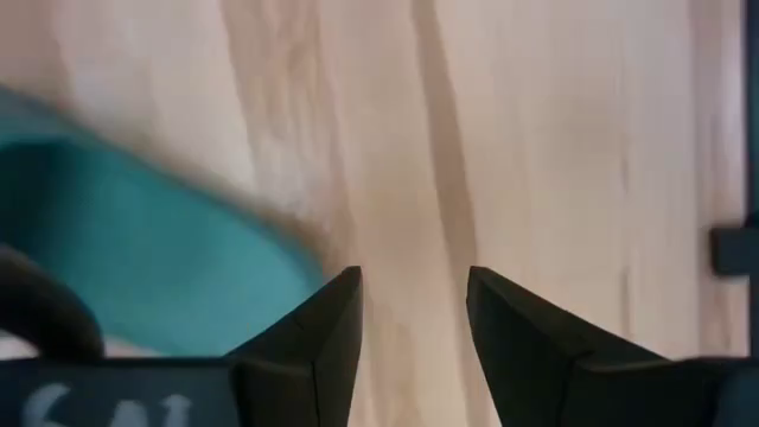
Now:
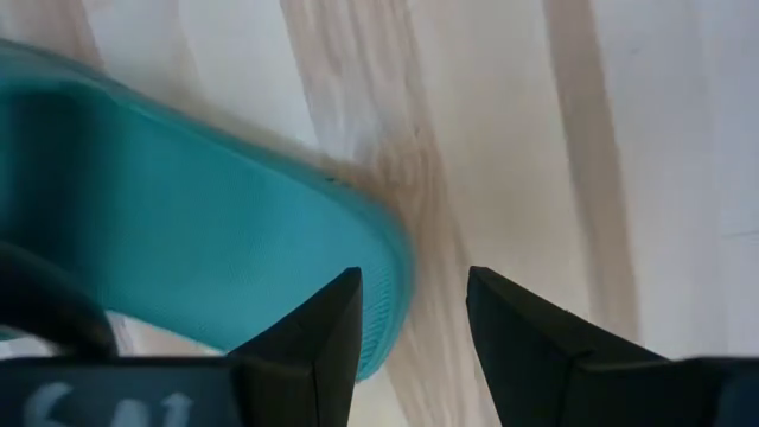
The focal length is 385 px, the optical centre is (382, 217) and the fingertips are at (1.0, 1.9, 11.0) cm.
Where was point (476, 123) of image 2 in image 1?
[378, 192]
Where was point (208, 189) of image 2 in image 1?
[163, 227]
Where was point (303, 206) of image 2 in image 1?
[241, 247]
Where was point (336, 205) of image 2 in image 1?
[269, 245]
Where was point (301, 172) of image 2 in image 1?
[243, 216]
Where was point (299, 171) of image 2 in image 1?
[241, 215]
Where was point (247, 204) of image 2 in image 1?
[195, 241]
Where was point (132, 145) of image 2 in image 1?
[102, 186]
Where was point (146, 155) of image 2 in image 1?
[113, 195]
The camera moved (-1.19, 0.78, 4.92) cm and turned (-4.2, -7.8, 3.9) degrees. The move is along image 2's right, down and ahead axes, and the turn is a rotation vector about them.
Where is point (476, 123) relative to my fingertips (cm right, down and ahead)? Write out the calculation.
Match in image 1: (378, 192)
Lens distortion: small
With the camera's turn undone = (378, 192) rotated by (4.2, 7.8, -3.9) degrees = (428, 162)
Parallax in x = 428 - 476 = -48 px
Pixels from centre = 428 - 382 = 46 px
Depth = (focal length × move right - pixels from centre × move ahead) / parallax = (385 × (-1.19) - 46 × 4.92) / (-48) = (-458.15 - 226.32) / (-48) = -684.47 / (-48) = 14.3 cm
Right of the camera = (x - centre x) × depth / focal length = (476 - 382) × 14.3 / 385 = 3.5 cm
Down from the camera = (y - centre y) × depth / focal length = (123 - 217) × 14.3 / 385 = -3.5 cm
From the fingertips = (right, down, depth) - fingertips = (3.5, -3.5, 14.3) - (1.0, 1.9, 11.0) = (2.5, -5.4, 3.3) cm
Between the fingers? no
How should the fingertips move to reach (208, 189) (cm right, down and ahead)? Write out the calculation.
Match in image 1: (163, 227)
Lens distortion: small
With the camera's turn undone = (163, 227) rotated by (4.2, 7.8, -3.9) degrees = (228, 211)
Parallax in y = 211 - 189 = 22 px
Pixels from centre = 211 - 217 = -6 px
Depth = (focal length × move down - pixels from centre × move ahead) / parallax = (385 × 0.78 - (-6) × 4.92) / 22 = (300.3 - (-29.52)) / 22 = 329.82 / 22 = 15.0 cm
Right of the camera = (x - centre x) × depth / focal length = (208 - 382) × 15.0 / 385 = -6.8 cm
Down from the camera = (y - centre y) × depth / focal length = (189 - 217) × 15.0 / 385 = -1.1 cm
From the fingertips = (right, down, depth) - fingertips = (-6.8, -1.1, 15.0) - (1.0, 1.9, 11.0) = (-7.8, -3.0, 4.0) cm
Between the fingers? no
